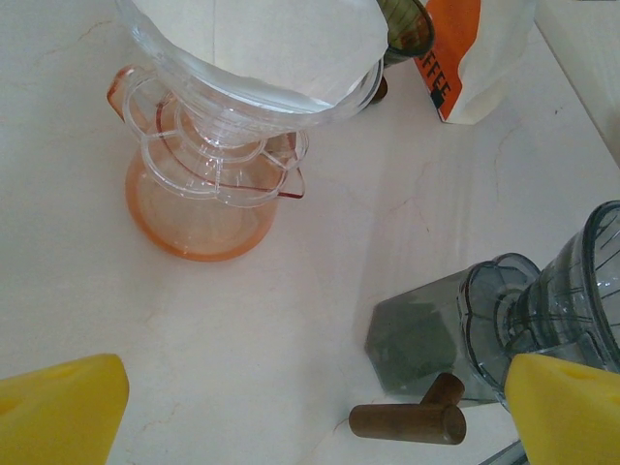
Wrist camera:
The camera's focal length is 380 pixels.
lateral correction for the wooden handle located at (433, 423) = Right
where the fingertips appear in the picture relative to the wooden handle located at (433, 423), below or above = Above
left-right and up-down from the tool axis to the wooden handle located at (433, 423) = 6.1 cm to the right, then 9.9 cm down
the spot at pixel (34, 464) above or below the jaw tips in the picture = Below
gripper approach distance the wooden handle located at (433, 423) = 6.2 cm
